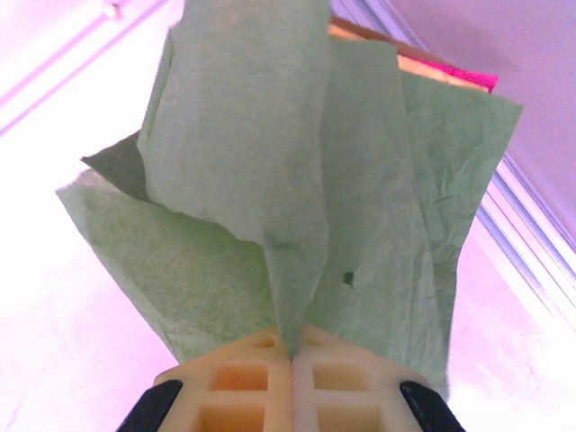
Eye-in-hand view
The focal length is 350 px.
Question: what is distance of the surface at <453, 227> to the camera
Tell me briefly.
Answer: Depth: 0.222 m.

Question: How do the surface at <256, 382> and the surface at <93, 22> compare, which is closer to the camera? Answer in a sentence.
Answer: The surface at <256, 382> is closer to the camera.

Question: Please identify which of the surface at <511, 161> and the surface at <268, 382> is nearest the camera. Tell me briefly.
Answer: The surface at <268, 382>, by the look of it.

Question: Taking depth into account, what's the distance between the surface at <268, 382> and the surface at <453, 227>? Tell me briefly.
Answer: Best guess: 0.193 m.

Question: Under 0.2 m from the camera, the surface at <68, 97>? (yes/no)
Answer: no

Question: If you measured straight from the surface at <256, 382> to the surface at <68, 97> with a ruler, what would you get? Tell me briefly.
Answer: Around 0.343 m.

